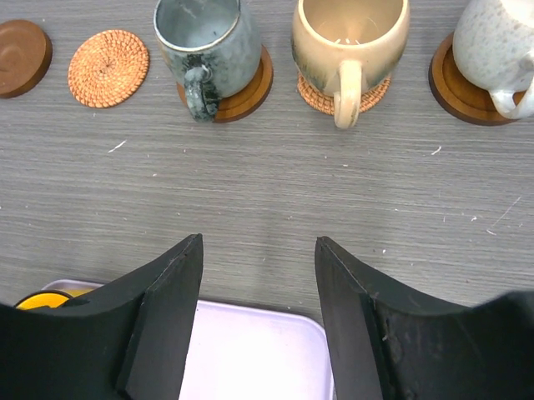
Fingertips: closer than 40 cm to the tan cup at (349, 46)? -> yes
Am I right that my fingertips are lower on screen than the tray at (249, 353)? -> no
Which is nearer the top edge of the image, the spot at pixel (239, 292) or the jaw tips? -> the jaw tips
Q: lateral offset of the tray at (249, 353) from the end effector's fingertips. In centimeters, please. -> 1.0 cm left
